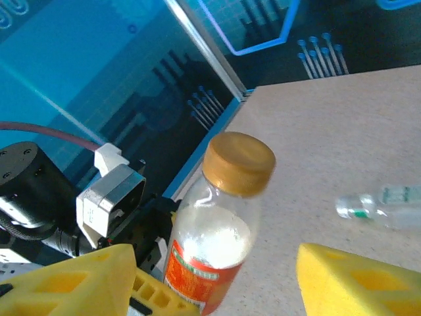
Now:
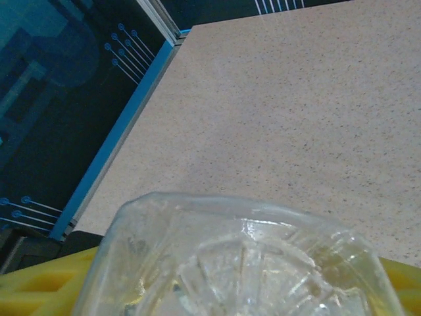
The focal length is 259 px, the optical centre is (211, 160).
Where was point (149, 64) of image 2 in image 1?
[219, 115]
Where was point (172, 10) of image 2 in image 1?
[240, 75]
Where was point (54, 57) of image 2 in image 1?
[152, 110]
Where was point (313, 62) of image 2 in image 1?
[350, 119]
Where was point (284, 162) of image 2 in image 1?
[315, 197]
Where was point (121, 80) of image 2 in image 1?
[196, 127]
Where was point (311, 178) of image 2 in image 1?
[336, 211]
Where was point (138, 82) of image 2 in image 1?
[209, 129]
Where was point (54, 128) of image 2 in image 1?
[145, 160]
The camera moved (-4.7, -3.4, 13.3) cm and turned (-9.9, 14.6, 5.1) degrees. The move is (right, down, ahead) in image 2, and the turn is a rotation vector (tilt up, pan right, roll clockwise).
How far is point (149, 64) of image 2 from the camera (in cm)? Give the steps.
Same point in image 1: (219, 115)
Lens distortion: small
With the camera's turn undone = (219, 115) rotated by (9.9, -14.6, -5.1) degrees = (144, 67)
Parallax in x = 144 - 149 = -5 px, too small to triangulate
Estimated depth ≈ 81.4 cm
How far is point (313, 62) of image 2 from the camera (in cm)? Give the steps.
Same point in image 1: (350, 119)
Lens distortion: small
With the camera's turn undone = (350, 119) rotated by (9.9, -14.6, -5.1) degrees = (272, 68)
Parallax in x = 272 - 313 = -41 px
Pixels from centre = 272 - 211 = 61 px
Depth = (focal length × move right - pixels from centre × move ahead) / parallax = (259 × (-4.7) - 61 × 13.3) / (-41) = (-1217.3 - 811.3) / (-41) = -2028.6 / (-41) = 49.5 cm
